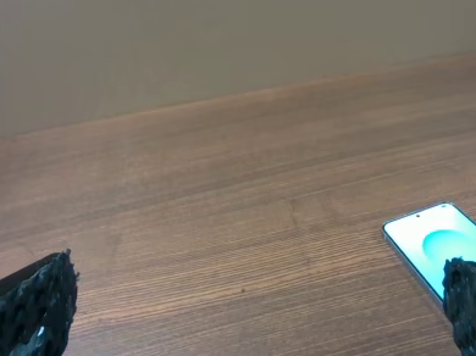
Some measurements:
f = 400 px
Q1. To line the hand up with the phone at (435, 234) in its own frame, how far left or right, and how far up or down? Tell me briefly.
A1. The gripper should go 134 mm right and 138 mm down.

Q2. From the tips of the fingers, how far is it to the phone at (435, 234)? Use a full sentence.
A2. The gap between the jaw tips and the phone at (435, 234) is about 265 mm.

